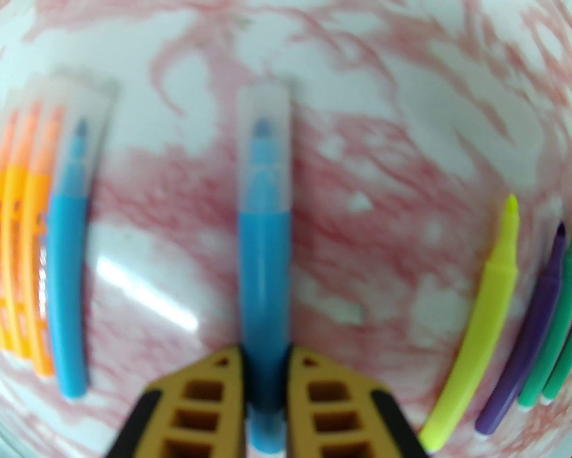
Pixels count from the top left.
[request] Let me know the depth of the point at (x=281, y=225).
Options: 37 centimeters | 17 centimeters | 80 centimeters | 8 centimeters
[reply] 8 centimeters
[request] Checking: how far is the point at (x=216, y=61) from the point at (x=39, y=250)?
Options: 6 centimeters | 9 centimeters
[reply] 9 centimeters
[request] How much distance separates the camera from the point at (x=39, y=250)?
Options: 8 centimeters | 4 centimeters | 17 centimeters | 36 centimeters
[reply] 8 centimeters
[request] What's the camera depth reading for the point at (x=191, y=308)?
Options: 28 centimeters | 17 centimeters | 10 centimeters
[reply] 10 centimeters
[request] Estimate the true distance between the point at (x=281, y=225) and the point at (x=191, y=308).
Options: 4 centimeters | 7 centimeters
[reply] 4 centimeters
